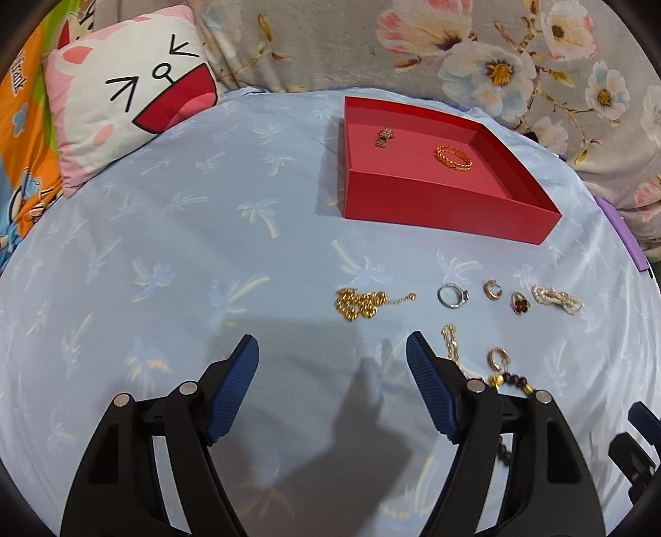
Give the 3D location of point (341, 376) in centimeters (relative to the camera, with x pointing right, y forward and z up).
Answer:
(0.6, 13.5, -6.2)

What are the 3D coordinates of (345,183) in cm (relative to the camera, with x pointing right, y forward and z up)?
(1.3, 21.4, 7.4)

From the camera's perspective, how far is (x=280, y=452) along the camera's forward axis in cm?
10.6

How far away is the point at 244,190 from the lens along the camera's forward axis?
23.5 cm

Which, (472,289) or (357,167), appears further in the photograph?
(357,167)

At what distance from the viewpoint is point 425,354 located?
3.72 inches

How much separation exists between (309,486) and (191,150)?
39.0cm

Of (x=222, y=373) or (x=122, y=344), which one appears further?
(x=122, y=344)

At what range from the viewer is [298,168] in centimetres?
26.6

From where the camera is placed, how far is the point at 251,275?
17.4cm

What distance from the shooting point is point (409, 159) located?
0.299 meters

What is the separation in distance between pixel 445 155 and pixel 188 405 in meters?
0.394

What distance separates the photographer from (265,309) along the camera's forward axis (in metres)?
0.159

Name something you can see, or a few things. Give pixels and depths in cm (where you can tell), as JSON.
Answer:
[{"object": "silver ring", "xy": [452, 295]}, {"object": "floral blanket", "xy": [455, 46]}, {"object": "cat-face pillow", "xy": [124, 103]}, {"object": "small hoop", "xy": [493, 289]}, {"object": "gold chain", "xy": [360, 304]}, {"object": "red tray", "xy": [434, 203], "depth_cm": 19.6}]

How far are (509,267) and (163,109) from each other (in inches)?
21.27

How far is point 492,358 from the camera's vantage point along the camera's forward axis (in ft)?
0.467

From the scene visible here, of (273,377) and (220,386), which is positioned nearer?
(220,386)

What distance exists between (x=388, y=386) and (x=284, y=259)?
0.114 meters
